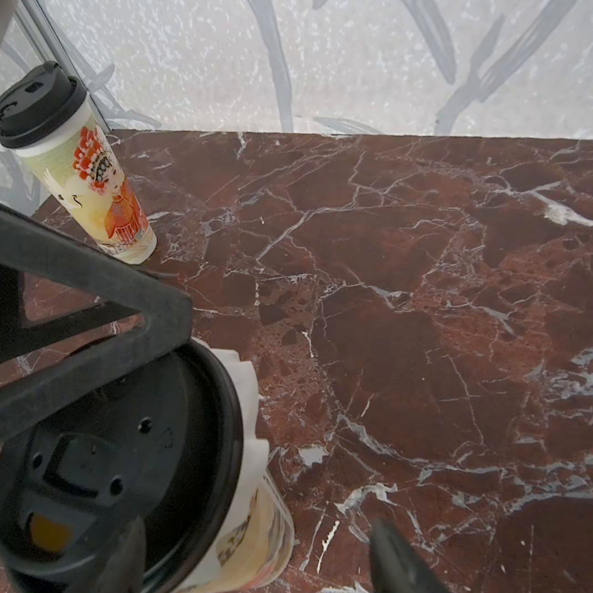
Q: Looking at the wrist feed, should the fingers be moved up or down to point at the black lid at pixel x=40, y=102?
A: Up.
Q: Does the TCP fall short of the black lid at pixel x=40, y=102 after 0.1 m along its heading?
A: Yes.
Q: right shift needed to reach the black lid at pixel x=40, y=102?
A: No.
